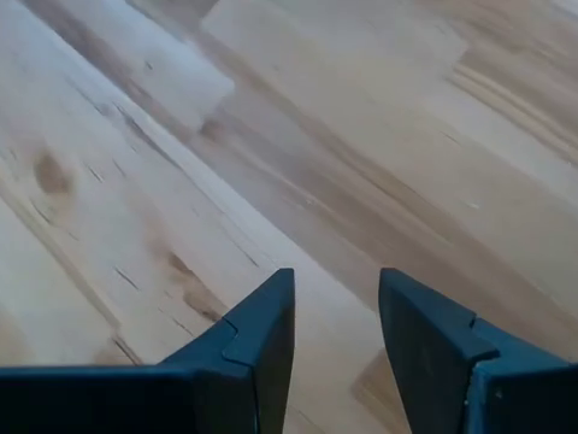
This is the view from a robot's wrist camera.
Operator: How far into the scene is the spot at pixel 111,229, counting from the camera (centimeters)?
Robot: 21.6cm.
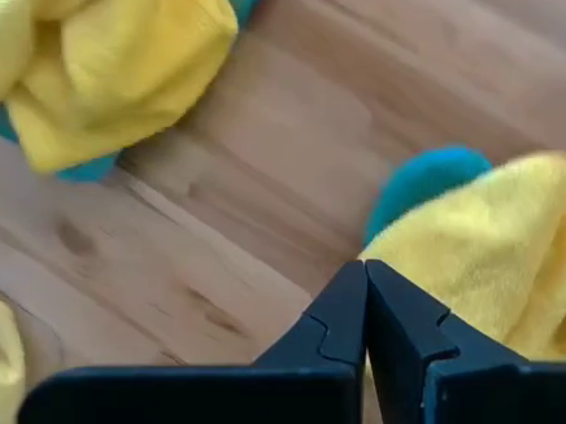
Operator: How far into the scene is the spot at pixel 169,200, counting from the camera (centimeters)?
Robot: 31.6cm.
